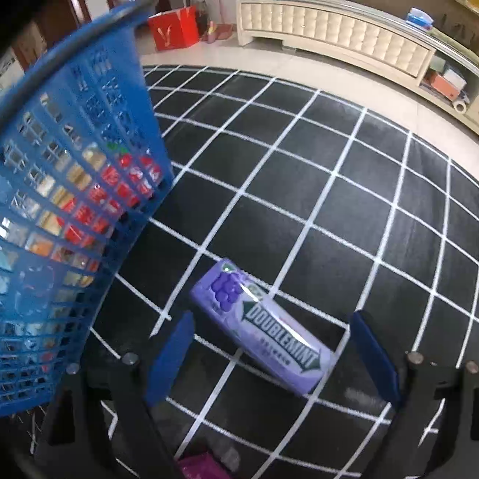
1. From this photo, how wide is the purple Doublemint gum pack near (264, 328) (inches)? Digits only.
1.1
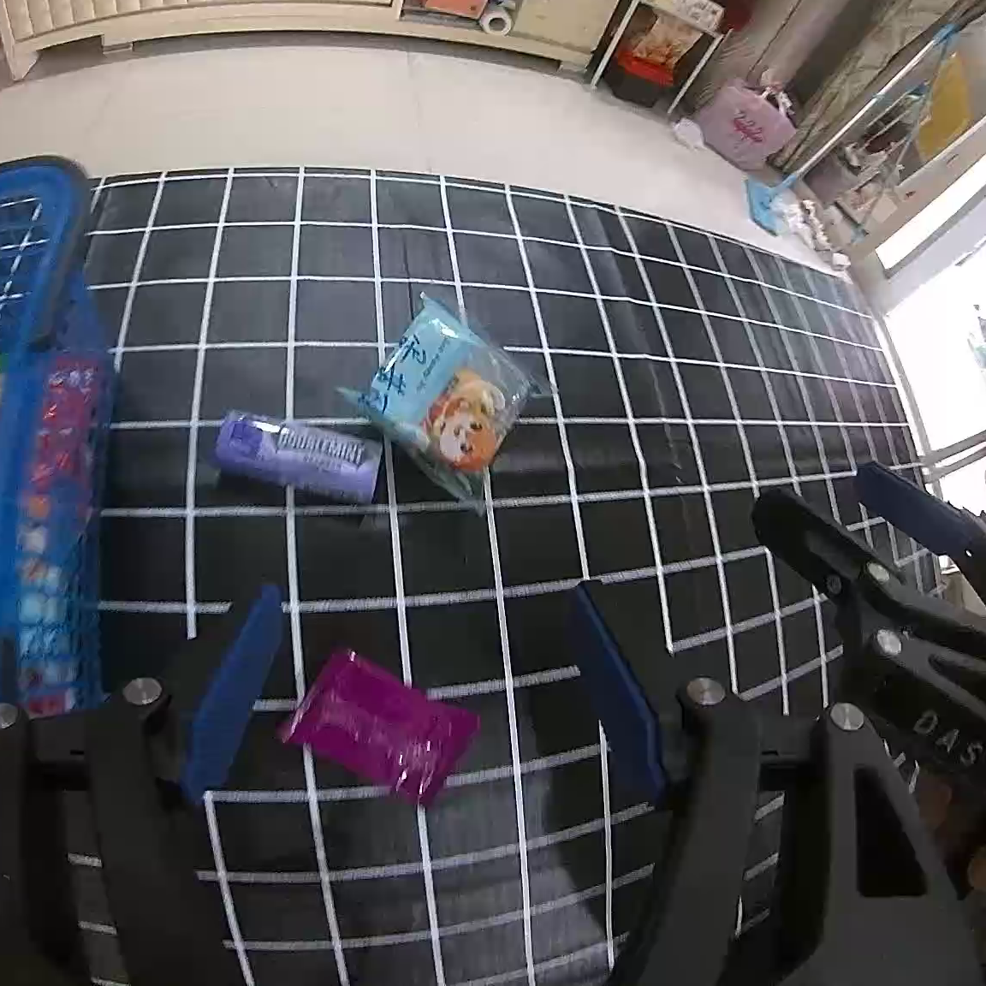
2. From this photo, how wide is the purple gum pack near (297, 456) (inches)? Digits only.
1.2
